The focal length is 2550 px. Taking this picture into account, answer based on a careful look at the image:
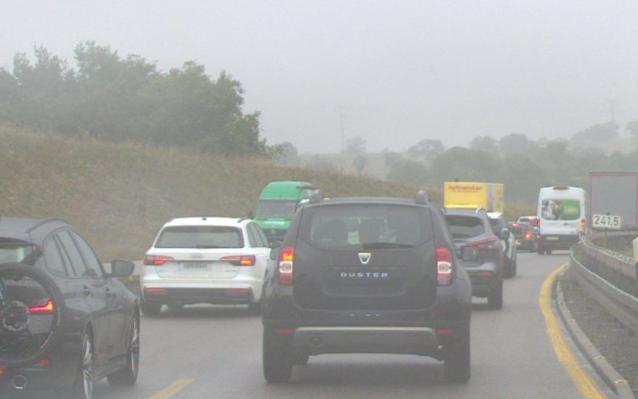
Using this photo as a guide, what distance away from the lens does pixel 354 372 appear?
69.3ft

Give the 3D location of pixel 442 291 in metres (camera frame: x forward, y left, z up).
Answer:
(21.05, -1.02, -0.75)

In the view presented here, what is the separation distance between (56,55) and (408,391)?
5328 mm

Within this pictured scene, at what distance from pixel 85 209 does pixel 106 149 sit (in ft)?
1.41

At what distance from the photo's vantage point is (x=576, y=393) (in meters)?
21.1

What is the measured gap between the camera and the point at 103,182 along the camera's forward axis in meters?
17.4

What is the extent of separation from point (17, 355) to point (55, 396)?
38cm

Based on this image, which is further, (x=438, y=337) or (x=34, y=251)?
(x=438, y=337)

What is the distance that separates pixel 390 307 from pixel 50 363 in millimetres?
4305

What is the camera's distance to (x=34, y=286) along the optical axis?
56.7 feet

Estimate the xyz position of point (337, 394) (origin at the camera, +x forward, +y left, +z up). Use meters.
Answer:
(21.02, -0.15, -1.60)

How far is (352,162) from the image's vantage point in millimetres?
21182

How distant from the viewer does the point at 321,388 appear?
2123 centimetres

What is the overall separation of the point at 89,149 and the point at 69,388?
166 cm

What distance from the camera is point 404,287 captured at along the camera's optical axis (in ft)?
69.3

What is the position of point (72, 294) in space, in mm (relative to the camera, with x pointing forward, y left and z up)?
(17208, 1657, -635)

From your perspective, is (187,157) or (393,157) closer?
(187,157)

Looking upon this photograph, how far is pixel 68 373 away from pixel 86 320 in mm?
460

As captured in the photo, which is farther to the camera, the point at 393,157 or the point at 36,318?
the point at 393,157

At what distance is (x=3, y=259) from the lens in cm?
1717

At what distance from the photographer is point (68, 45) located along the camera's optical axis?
17.3 m
